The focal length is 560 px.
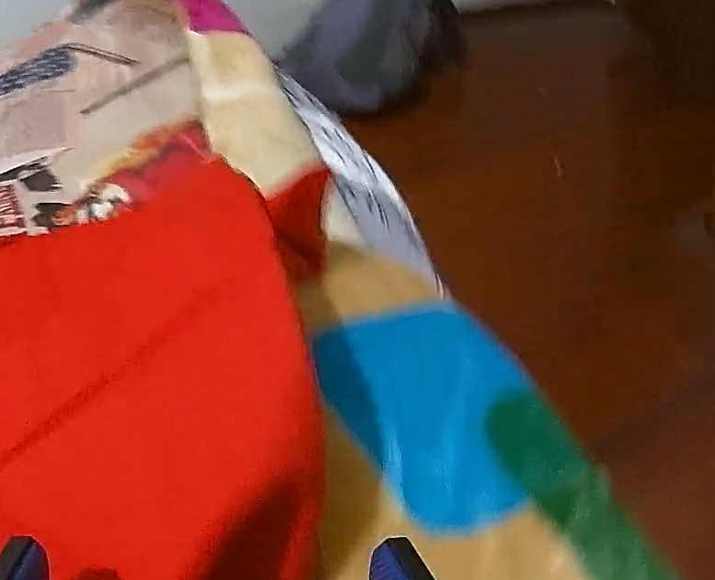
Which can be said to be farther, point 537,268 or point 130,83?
point 537,268

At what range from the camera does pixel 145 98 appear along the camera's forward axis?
0.535 metres

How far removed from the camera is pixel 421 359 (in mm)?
229

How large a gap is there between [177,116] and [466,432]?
439 millimetres

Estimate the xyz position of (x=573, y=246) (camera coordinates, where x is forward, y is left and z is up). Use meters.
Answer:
(0.977, -0.398, 0.093)

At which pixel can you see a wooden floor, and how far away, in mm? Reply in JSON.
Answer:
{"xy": [633, 215], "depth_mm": 1011}

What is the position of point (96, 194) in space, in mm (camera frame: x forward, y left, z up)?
(432, 212, 88)

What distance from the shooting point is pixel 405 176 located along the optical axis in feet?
3.779

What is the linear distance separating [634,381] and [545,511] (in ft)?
2.349

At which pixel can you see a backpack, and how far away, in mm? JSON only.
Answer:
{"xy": [367, 39], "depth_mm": 1187}

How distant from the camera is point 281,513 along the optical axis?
0.458 ft

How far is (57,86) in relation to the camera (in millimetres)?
524

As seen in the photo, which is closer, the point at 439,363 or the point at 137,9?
the point at 439,363

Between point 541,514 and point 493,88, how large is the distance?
134.6cm

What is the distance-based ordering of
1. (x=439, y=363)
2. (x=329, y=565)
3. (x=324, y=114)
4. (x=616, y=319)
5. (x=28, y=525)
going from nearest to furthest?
(x=28, y=525), (x=329, y=565), (x=439, y=363), (x=324, y=114), (x=616, y=319)

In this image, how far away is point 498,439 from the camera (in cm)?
20.1

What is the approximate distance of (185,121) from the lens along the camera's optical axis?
1.655ft

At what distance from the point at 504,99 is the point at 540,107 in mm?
92

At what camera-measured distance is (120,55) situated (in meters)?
0.549
